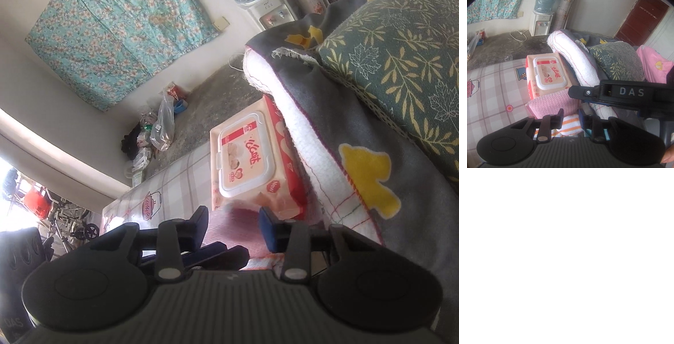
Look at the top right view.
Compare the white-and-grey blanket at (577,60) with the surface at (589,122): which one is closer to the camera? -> surface at (589,122)
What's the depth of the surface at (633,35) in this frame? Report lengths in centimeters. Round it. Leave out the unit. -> 177
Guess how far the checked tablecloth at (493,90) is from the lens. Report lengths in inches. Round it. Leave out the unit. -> 9
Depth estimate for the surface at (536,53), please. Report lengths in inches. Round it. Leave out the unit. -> 39
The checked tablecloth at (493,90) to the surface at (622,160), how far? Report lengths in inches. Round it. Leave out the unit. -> 12
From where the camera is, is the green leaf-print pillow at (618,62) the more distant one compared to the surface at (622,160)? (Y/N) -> Y
